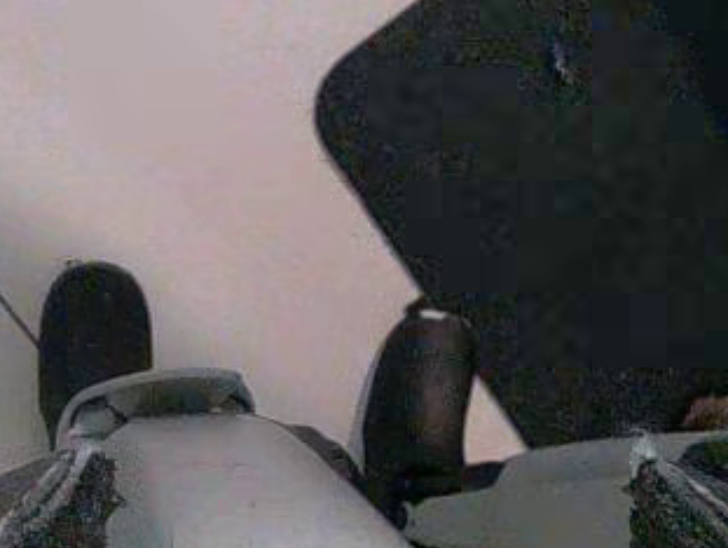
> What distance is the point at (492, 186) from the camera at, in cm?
Around 69.1 cm.
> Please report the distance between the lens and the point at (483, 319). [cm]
Around 69.1 cm.
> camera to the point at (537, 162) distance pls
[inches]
Around 27.7 in.
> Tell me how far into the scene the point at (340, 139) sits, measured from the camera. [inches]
Around 25.6 in.
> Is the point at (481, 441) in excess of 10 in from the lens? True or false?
True.
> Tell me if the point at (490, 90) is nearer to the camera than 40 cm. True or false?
False.
